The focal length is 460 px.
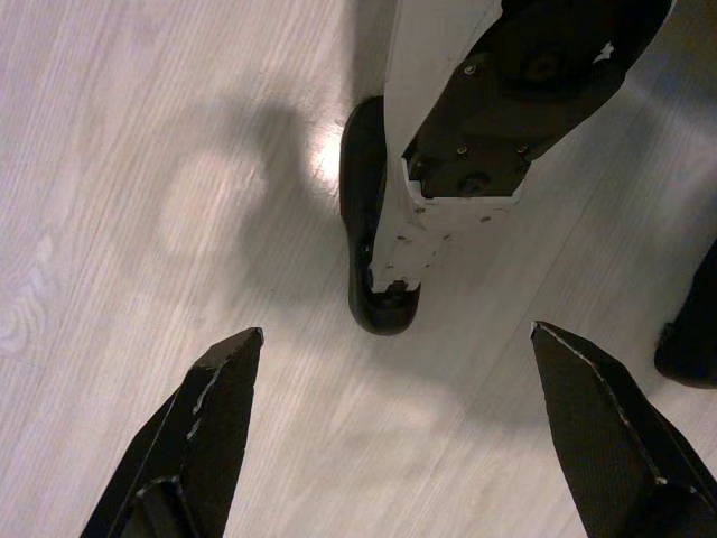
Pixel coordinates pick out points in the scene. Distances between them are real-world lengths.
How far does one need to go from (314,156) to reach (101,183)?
0.635ft

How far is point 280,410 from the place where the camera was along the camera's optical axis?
1.559ft

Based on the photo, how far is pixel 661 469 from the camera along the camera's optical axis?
0.217 ft

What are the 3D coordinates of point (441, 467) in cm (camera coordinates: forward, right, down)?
(50.6, 9.3, 22.3)

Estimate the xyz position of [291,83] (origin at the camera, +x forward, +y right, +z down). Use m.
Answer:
(0.404, -0.059, -0.163)

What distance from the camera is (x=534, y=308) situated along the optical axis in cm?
47.1

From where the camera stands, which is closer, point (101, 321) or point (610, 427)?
point (610, 427)

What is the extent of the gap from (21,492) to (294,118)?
0.478 meters

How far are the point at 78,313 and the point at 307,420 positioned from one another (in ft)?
0.817

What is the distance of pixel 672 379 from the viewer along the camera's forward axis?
47.4 cm

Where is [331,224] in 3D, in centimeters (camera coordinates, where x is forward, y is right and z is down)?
(43.5, -2.6, -4.0)

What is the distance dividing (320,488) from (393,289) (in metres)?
0.253

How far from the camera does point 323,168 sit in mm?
425

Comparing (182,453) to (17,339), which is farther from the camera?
(17,339)

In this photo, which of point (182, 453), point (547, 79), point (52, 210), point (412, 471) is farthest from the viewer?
point (412, 471)

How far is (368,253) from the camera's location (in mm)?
405

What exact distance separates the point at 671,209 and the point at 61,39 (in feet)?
1.894

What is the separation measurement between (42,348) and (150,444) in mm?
469

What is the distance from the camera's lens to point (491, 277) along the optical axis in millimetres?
459

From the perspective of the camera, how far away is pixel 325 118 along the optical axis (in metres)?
0.415

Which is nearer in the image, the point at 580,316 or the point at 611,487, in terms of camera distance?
the point at 611,487

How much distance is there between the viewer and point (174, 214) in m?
0.423

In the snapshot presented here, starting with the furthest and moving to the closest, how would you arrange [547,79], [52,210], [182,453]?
[52,210]
[547,79]
[182,453]
